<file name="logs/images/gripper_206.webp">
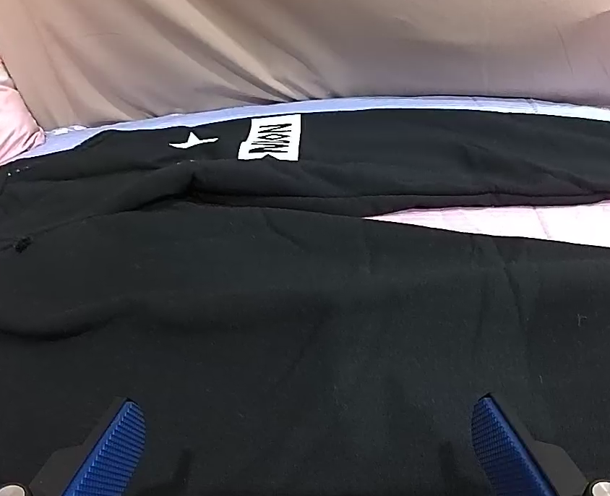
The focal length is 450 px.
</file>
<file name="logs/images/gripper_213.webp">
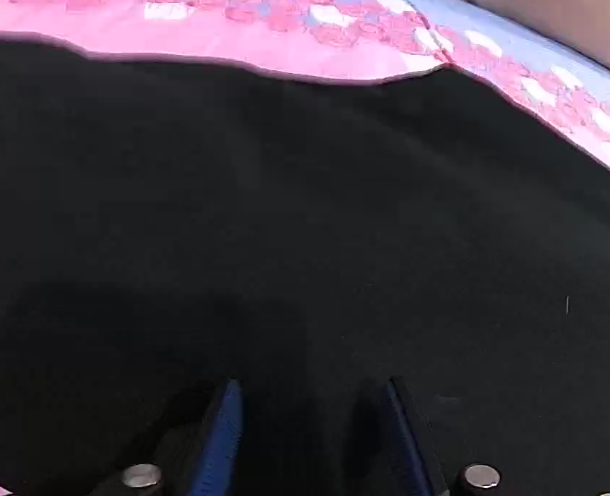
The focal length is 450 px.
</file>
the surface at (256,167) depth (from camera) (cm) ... 17.8
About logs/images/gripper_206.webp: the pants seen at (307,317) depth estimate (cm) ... 21.4
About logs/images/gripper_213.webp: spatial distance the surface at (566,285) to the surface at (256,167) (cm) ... 14.8
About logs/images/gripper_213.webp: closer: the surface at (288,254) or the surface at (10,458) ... surface at (10,458)
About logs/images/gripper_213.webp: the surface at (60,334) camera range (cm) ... 12.7
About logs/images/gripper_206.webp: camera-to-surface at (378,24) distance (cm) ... 43.4
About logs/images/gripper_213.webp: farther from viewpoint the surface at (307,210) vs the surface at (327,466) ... surface at (307,210)
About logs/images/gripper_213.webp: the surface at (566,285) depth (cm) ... 18.0
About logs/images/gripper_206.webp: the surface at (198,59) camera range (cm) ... 50.6
